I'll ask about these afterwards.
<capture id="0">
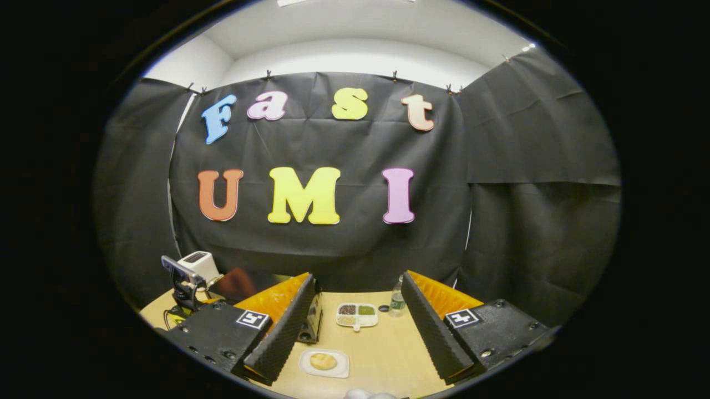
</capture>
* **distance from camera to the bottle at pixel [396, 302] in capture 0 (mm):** 529
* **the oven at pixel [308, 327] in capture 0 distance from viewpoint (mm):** 357
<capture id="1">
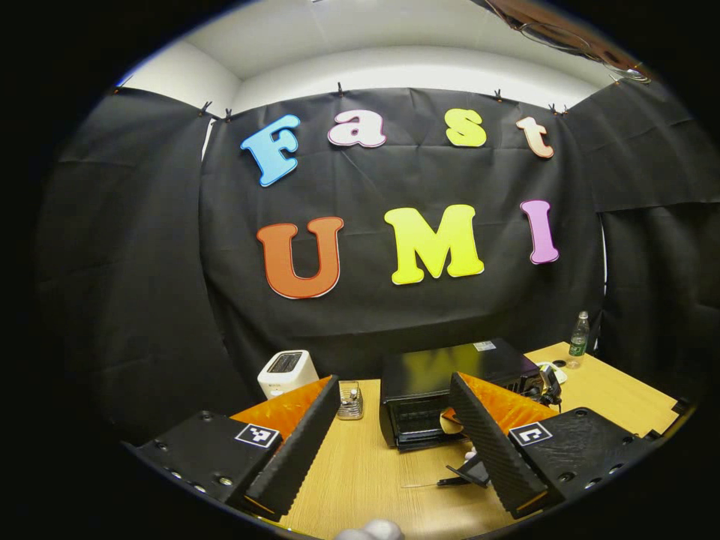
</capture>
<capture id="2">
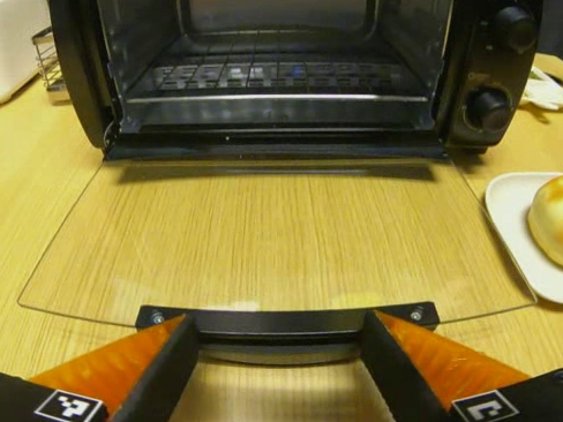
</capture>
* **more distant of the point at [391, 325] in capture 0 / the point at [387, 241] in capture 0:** point at [387, 241] in capture 0
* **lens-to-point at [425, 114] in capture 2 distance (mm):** 249
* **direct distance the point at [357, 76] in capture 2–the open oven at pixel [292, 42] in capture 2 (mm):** 110
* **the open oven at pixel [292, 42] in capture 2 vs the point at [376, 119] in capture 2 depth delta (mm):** 88
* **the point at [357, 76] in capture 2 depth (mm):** 284
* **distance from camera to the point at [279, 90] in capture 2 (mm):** 275
